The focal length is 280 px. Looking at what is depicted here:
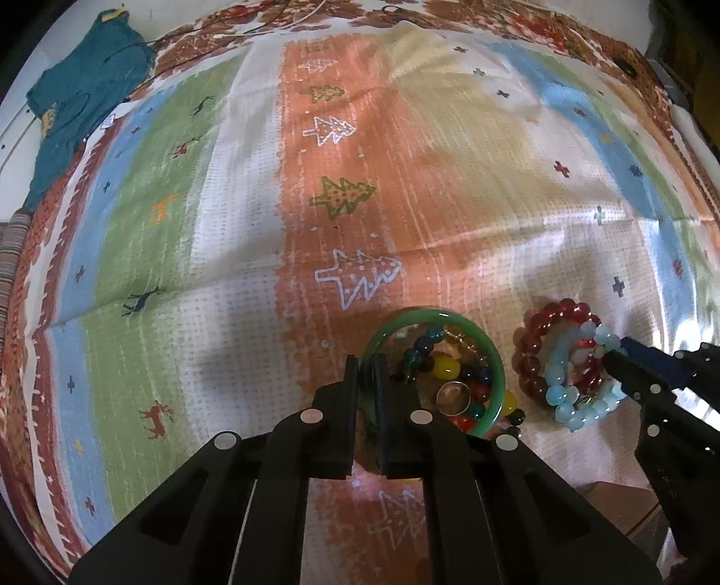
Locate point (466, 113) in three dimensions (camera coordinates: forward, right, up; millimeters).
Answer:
(196, 91, 164)

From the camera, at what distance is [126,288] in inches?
5.84

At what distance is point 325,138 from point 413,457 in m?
0.209

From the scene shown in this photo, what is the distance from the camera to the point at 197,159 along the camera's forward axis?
0.612ft

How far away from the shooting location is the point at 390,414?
0.078 metres

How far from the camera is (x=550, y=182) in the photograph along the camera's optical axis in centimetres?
16.8

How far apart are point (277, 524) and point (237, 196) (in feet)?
0.625

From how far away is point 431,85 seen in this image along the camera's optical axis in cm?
21.3

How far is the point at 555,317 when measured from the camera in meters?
0.136

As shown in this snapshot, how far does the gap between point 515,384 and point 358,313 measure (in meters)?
0.096

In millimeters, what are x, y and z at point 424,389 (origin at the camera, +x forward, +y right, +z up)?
(133, 30, -47)

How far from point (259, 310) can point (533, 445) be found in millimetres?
169

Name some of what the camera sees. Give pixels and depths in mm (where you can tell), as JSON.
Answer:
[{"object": "green bangle", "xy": [493, 360]}, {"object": "teal garment", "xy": [86, 95]}, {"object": "striped cloth", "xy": [252, 216], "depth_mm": 167}]

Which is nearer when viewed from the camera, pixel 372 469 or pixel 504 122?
pixel 372 469

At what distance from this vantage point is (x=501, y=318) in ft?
0.467

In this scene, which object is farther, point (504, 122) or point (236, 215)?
point (504, 122)

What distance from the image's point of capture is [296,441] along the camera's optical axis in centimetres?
6.3

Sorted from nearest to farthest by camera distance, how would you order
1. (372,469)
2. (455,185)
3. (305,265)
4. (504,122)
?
(372,469) → (305,265) → (455,185) → (504,122)
